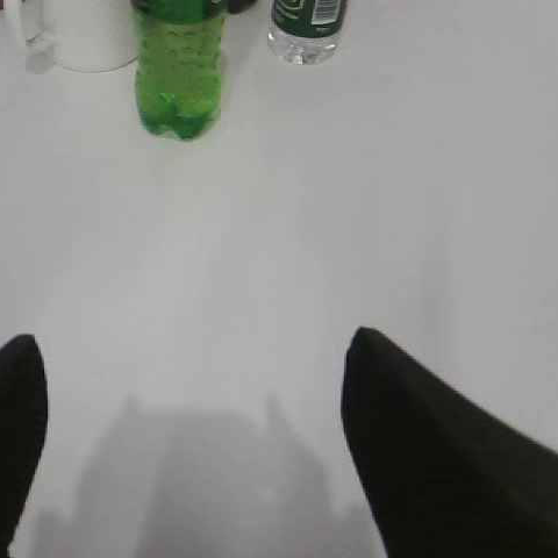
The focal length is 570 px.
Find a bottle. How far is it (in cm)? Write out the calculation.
Position in the image: (303, 26)
Edges: (269, 31), (338, 31)
Apparent span = 338 - 269 = 69 px
Actual span ≈ 5.2 cm
Depth = focal length * actual span / apparent span = 570 * 5.2 / 69 = 43.0 cm
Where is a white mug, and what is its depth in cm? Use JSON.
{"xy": [87, 35], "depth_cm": 39.3}
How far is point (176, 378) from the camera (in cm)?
28.4
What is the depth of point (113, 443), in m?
0.26
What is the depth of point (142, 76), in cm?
35.8
